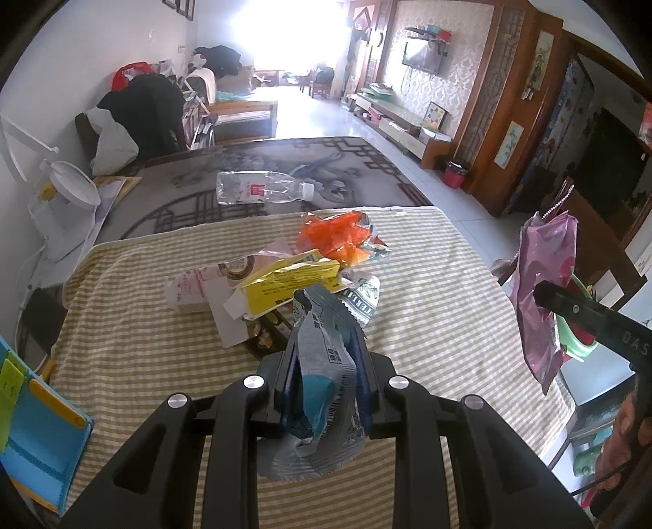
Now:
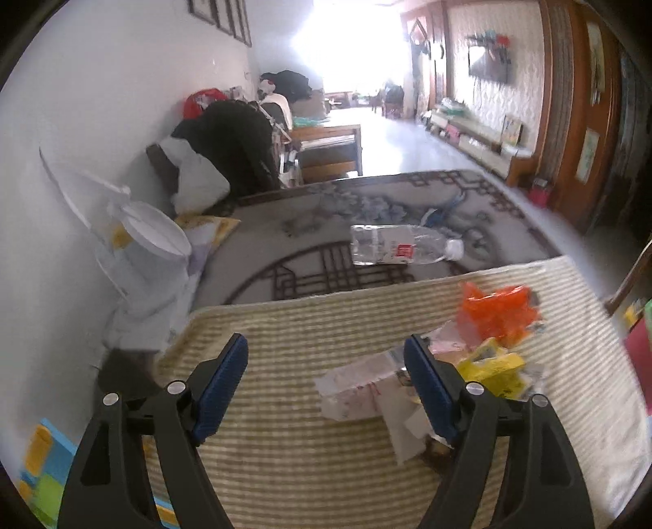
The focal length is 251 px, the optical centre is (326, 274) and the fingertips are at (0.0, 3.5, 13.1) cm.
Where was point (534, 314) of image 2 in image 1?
[365, 233]
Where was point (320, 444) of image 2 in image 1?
[171, 336]
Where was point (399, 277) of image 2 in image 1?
[255, 213]
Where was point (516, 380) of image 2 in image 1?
[335, 282]
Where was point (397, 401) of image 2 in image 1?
[220, 289]
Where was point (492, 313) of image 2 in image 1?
[326, 234]
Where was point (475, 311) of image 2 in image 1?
[313, 235]
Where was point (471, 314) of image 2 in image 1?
[310, 238]
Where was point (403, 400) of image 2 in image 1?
[225, 288]
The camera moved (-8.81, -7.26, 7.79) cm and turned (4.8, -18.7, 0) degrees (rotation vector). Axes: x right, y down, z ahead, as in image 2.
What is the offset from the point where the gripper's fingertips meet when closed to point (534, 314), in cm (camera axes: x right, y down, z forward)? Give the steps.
Same point in image 1: (365, 233)
Lens distortion: too large to triangulate
Depth ≈ 21.4 cm
Right of the camera ≈ 24.2 cm
Down from the camera ≈ 4.7 cm
Offset = (right, down, depth) − fingertips = (24.2, 4.7, 21.4) − (0.0, 3.5, 13.1) = (24.2, 1.2, 8.3) cm
Between the fingers? no
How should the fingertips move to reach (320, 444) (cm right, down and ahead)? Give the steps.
Same point in image 1: (171, 336)
Lens distortion: too large to triangulate
Depth ≈ 20.7 cm
Right of the camera ≈ -0.5 cm
Down from the camera ≈ 16.9 cm
Offset = (right, down, depth) − fingertips = (-0.5, 16.9, 20.7) − (0.0, 3.5, 13.1) = (-0.5, 13.4, 7.6) cm
Between the fingers? no
